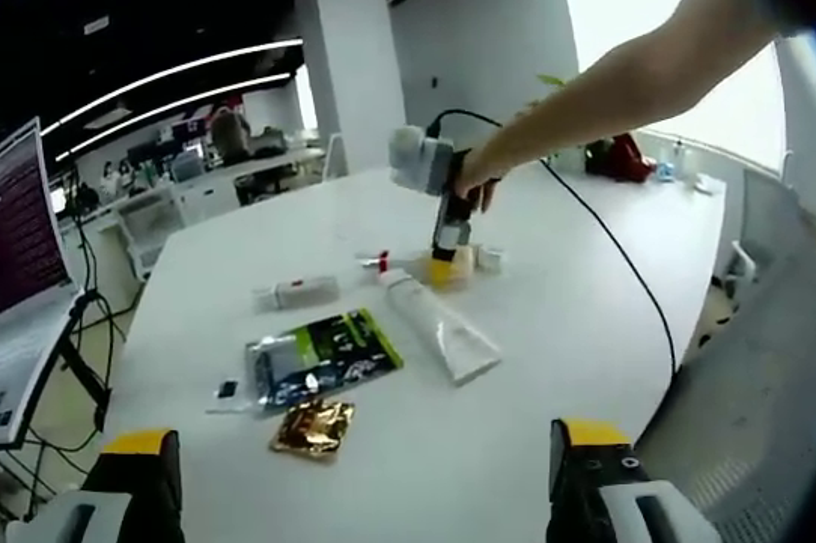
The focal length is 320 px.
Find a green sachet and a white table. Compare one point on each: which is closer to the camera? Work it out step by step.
Green sachet: pixel (322, 358), depth ~ 33.8 cm
White table: pixel (478, 461), depth ~ 20.6 cm
Comparison: 20.6 < 33.8
Answer: white table
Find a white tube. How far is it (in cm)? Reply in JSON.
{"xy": [441, 328], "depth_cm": 32.8}
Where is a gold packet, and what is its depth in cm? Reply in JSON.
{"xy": [313, 427], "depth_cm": 25.7}
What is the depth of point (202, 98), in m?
4.495
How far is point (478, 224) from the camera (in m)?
0.597
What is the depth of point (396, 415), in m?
0.261
